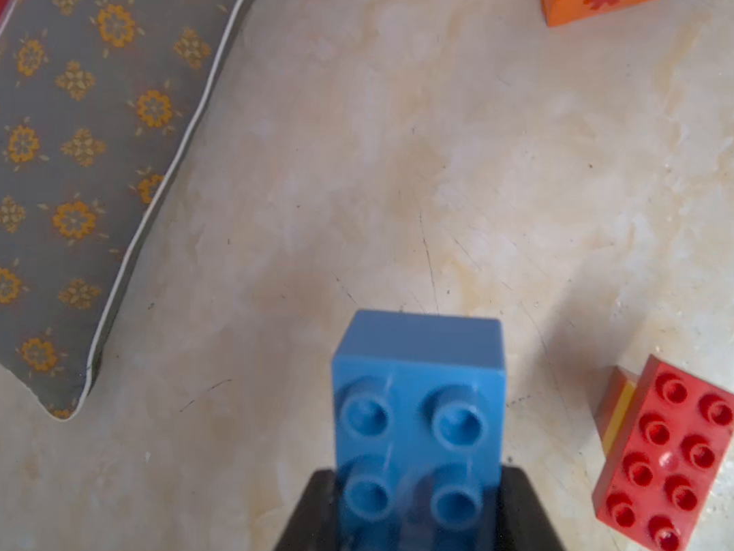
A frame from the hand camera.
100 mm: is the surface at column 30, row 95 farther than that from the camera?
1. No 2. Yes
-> 2
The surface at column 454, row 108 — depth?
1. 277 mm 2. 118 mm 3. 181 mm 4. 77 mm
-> 1
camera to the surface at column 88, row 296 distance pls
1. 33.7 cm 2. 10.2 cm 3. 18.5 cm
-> 1
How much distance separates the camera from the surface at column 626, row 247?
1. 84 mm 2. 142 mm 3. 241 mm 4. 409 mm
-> 3
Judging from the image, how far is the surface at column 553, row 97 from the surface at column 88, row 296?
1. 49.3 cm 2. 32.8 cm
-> 2
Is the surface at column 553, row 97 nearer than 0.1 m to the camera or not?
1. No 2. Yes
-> 1
